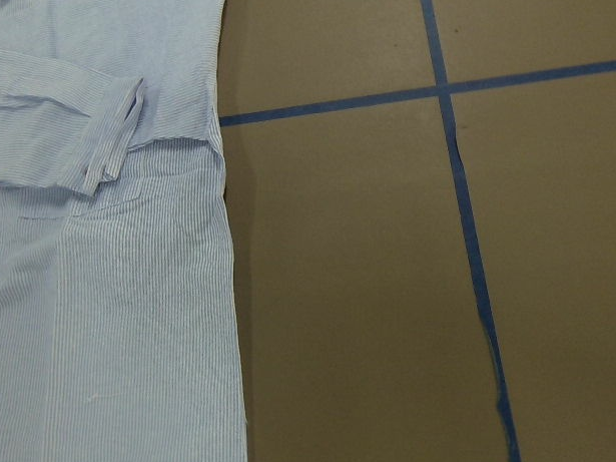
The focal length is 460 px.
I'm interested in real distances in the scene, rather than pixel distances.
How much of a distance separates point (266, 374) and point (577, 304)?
23.2cm

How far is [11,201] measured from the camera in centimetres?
40.9

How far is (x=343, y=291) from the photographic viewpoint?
356 mm

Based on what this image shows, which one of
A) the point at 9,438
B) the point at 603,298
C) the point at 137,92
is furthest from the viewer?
the point at 137,92

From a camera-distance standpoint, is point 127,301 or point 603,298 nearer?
point 603,298

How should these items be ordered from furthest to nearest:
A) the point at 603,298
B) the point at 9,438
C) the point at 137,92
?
the point at 137,92, the point at 9,438, the point at 603,298

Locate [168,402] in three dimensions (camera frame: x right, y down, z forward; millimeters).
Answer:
(-104, 128, 347)

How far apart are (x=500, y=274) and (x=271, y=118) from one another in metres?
0.23

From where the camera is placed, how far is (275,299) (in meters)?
0.36

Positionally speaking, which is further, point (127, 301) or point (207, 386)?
point (127, 301)

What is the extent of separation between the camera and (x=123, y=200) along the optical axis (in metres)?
0.40

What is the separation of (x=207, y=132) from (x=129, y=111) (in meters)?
0.08

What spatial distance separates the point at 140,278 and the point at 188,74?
18.2 cm

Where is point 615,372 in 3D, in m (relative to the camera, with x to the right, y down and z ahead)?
(0.212, 0.097, 0.315)

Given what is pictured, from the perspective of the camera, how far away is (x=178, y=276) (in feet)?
1.23

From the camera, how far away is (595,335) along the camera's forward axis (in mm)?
324

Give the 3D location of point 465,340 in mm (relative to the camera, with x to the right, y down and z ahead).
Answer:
(114, 79, 334)

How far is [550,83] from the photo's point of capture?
38.2 centimetres

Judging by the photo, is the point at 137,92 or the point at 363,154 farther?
the point at 137,92

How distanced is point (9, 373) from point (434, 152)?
38.3 centimetres

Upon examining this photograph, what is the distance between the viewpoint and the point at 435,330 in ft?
1.11

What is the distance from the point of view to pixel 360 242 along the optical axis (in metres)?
0.36

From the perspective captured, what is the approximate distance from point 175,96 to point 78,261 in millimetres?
162
